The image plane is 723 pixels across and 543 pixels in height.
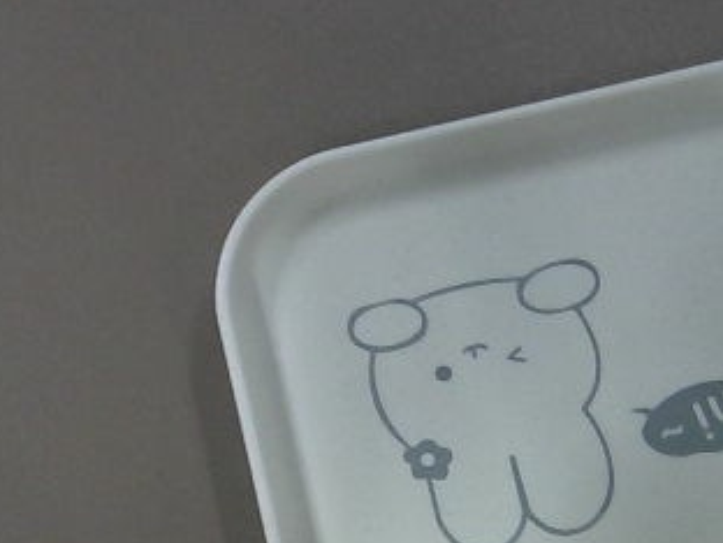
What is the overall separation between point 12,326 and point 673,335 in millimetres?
157

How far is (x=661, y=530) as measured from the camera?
0.25 metres

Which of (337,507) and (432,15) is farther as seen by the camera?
(432,15)

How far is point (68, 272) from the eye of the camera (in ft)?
0.85

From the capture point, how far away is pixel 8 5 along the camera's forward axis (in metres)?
0.28

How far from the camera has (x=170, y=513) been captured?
0.804ft

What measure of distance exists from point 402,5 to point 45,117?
0.09 metres

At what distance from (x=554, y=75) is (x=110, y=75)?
111 millimetres

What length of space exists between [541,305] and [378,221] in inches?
1.70

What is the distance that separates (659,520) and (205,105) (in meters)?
0.15

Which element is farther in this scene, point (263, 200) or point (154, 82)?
point (154, 82)

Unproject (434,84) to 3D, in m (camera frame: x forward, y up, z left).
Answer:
(0.276, 0.046, -0.018)

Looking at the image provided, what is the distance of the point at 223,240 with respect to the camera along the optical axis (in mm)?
263

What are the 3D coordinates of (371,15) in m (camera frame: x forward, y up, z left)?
(0.280, 0.064, -0.002)

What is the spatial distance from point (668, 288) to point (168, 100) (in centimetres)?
13.0

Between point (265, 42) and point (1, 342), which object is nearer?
point (1, 342)

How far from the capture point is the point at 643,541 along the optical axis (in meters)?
0.25

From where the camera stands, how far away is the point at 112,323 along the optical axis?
25.6 cm

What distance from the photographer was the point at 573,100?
0.26 metres

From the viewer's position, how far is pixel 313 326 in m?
0.26

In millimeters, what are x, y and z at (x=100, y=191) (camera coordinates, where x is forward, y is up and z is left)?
(264, 20, 64)
